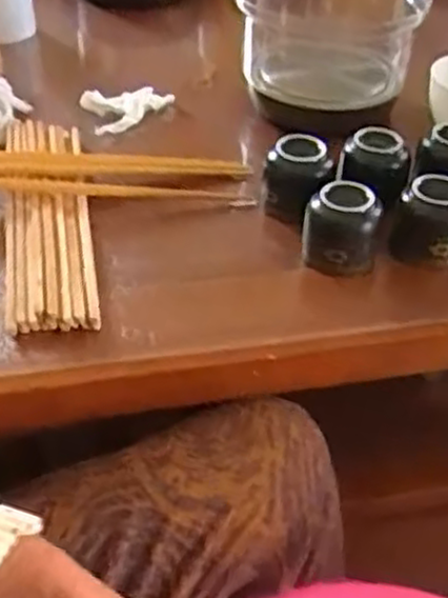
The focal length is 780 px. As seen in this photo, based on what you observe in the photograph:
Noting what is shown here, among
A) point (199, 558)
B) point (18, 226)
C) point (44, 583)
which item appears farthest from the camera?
point (18, 226)

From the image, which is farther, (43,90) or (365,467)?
(43,90)

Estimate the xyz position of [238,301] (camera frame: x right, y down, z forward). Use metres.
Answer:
(0.010, 0.002, 0.507)

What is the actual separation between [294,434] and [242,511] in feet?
0.190

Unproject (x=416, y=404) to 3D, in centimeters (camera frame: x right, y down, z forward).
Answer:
(18.3, 10.0, 72.7)

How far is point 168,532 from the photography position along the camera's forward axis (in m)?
0.435

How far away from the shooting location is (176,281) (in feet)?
1.718

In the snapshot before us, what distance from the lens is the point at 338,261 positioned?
525 mm

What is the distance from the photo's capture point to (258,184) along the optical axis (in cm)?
62.0

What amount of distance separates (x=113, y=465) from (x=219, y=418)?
70 millimetres

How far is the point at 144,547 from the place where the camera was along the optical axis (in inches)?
17.06

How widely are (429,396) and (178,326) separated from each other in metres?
0.342

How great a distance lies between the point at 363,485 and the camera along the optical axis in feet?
2.079

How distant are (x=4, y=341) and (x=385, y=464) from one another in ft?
1.119

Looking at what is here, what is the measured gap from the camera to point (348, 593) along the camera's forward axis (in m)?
0.486

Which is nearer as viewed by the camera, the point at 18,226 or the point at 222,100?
the point at 18,226

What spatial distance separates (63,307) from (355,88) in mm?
348

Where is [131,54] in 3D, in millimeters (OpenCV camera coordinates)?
(-107, -285, 922)

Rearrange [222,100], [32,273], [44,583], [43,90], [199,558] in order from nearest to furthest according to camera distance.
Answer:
[44,583] < [199,558] < [32,273] < [222,100] < [43,90]

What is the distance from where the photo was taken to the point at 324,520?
1.583 feet

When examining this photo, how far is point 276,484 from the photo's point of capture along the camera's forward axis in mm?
452

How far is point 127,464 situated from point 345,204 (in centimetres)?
22.1

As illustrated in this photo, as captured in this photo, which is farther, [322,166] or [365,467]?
[365,467]
